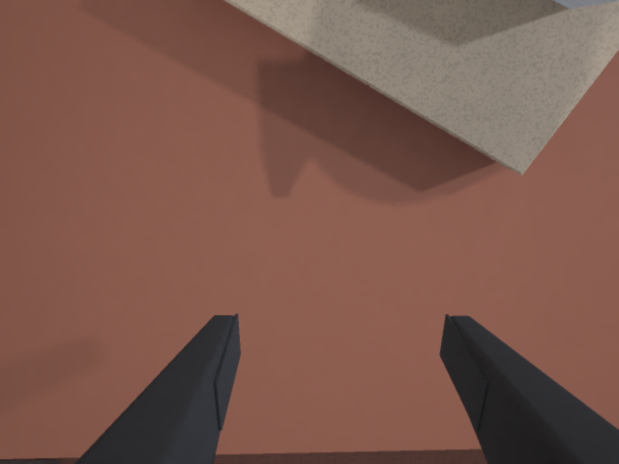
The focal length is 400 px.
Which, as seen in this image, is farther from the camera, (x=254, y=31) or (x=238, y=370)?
(x=238, y=370)

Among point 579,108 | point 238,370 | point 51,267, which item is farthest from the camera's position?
point 238,370

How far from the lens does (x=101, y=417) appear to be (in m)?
0.23

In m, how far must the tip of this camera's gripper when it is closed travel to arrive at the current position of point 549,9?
0.13

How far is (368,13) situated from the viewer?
0.434 ft

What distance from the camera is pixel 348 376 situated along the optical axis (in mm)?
227

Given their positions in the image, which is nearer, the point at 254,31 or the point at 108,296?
the point at 254,31

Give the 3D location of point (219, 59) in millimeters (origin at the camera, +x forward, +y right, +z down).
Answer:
(157, -36, -68)

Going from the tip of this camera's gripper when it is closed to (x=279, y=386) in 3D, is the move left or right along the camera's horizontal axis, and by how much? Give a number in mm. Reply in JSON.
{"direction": "left", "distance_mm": 27}

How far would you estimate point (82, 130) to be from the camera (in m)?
0.17

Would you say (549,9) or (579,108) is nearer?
(549,9)

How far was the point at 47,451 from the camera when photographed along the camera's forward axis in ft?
0.80

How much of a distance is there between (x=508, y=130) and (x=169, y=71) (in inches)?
5.25

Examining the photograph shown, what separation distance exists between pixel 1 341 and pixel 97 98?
0.473ft

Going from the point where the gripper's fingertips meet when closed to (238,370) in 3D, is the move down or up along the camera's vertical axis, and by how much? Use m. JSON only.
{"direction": "down", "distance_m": 0.047}

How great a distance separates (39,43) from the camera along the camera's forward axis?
0.501 ft

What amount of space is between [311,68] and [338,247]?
8.2 centimetres

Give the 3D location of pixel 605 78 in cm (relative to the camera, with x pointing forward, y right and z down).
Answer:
(16.4, 12.3, -6.3)

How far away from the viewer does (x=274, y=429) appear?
0.795 feet

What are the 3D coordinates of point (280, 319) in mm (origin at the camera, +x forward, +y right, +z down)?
(209, -15, 46)

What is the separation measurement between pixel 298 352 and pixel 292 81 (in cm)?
14.0

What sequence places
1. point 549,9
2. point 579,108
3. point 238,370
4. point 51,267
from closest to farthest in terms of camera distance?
point 549,9
point 579,108
point 51,267
point 238,370

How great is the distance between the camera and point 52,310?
0.20 metres

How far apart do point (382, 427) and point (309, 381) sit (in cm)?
6.0

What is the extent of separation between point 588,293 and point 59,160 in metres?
0.26

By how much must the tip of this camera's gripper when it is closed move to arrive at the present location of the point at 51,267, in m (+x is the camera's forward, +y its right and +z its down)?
(0.074, -0.134, -0.013)

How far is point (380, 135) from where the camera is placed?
0.561 feet
